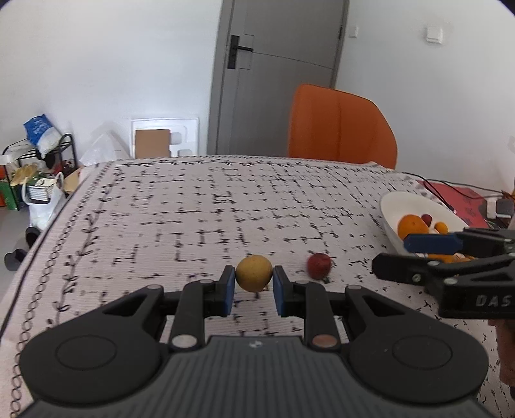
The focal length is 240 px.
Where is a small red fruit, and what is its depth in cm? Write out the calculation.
Position in the image: (319, 265)
Endpoints: (305, 263), (331, 270)
Span in the image = sqrt((331 - 305)**2 + (270 - 263)**2) = 27 px
Actual span ~ 2.5 cm
Depth = focal length * actual span / span in the image = 240 * 2.5 / 27 = 22.2 cm
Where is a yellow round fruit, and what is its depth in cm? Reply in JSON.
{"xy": [253, 273], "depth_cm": 14.4}
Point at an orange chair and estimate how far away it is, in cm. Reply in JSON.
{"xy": [341, 129], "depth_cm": 76.9}
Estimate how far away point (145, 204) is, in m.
0.279
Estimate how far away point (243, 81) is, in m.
1.408
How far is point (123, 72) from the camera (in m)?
1.168
